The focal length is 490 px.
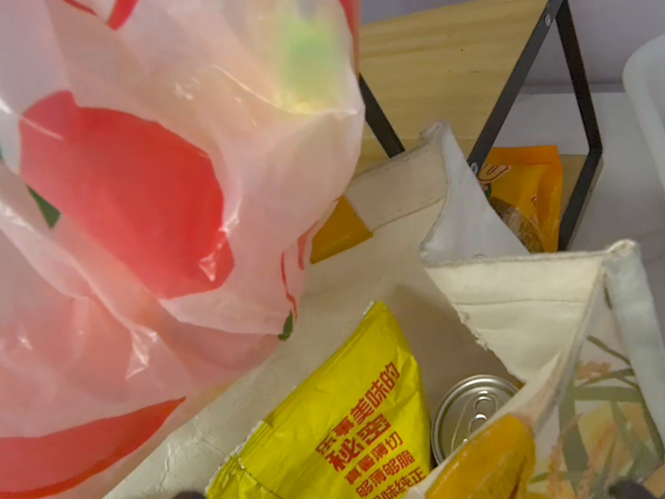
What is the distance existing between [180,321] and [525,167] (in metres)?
0.32

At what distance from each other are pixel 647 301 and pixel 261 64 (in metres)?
0.13

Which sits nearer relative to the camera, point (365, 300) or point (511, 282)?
point (511, 282)

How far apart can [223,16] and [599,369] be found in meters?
0.15

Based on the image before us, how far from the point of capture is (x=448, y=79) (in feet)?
1.09

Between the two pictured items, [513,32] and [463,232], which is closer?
[463,232]

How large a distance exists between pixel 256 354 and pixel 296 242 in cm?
3.6

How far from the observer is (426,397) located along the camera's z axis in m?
0.26

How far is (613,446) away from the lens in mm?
212

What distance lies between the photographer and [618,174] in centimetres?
41.0

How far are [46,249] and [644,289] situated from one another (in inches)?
6.28

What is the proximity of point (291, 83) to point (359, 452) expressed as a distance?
7.05 inches

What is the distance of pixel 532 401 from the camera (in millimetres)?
146

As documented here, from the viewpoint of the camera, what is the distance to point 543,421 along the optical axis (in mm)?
142

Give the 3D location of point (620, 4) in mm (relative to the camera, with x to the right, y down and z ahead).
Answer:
(279, -222, 434)

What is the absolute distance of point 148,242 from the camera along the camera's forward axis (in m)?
0.12

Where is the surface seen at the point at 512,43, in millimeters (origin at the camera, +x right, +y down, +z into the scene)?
(121, -129, 313)

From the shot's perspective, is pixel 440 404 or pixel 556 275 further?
pixel 440 404

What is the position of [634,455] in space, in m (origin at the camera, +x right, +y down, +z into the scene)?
(0.149, 0.095, 0.227)

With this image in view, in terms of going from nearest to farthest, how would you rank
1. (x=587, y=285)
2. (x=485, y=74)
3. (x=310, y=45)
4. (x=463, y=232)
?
(x=310, y=45), (x=587, y=285), (x=463, y=232), (x=485, y=74)

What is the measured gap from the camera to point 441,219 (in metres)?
0.19

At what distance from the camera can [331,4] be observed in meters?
0.12

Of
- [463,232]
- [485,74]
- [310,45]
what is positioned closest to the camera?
[310,45]
